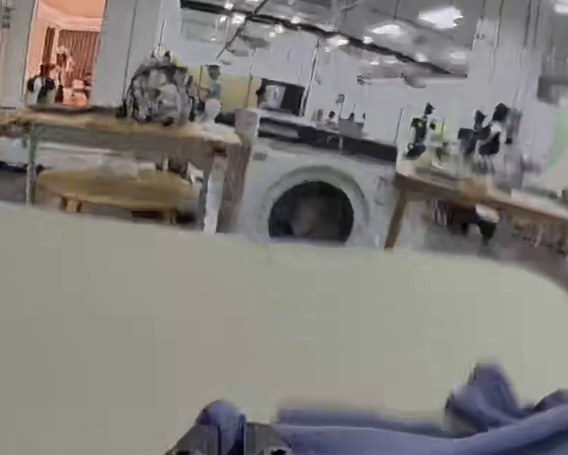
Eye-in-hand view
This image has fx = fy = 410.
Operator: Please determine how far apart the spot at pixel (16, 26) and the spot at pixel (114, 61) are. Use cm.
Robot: 168 cm
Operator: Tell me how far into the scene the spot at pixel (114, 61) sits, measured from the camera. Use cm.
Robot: 544 cm
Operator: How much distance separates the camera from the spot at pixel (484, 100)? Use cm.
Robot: 628 cm
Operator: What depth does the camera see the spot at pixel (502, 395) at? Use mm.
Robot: 479 mm
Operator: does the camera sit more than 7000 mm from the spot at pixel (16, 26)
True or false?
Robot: false
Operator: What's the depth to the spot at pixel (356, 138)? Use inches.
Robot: 61 in
